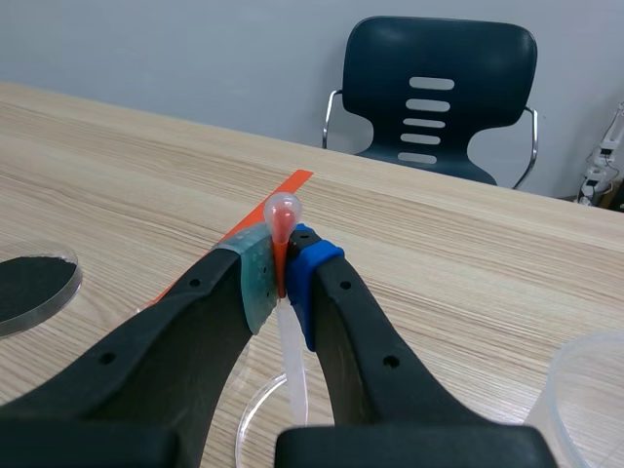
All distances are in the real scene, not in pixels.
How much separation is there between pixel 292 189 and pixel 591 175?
132.0 centimetres

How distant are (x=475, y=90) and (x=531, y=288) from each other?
0.734 metres

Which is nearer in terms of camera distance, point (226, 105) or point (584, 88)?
point (226, 105)

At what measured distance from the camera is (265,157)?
455 millimetres

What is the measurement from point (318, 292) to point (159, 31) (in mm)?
1027

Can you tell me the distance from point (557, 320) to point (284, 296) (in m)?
0.230

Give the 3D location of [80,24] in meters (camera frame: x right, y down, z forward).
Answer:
(-0.559, -0.486, 0.883)

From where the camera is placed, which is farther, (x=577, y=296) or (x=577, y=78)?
(x=577, y=78)

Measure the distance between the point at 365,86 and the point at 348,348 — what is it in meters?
0.945

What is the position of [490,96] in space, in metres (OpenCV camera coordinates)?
(0.401, -0.315, 0.879)

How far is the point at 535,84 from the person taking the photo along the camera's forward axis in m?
1.085

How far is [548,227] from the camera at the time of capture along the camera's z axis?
0.352 meters

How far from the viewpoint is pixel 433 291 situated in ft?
0.932

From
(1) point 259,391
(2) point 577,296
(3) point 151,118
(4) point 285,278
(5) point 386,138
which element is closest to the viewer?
(4) point 285,278

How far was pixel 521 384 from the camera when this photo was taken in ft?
0.733

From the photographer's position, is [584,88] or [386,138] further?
[584,88]

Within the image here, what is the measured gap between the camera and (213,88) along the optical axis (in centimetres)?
99.9

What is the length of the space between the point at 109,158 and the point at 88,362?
0.449m

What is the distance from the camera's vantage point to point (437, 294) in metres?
0.280

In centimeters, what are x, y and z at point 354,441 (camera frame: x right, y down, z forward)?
(0.4, 2.4, 4.3)

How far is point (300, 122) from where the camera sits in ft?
3.521

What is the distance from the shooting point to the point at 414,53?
2.895 feet

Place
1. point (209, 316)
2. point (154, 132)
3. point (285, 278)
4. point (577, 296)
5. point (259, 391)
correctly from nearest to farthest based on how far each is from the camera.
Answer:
point (209, 316)
point (285, 278)
point (259, 391)
point (577, 296)
point (154, 132)
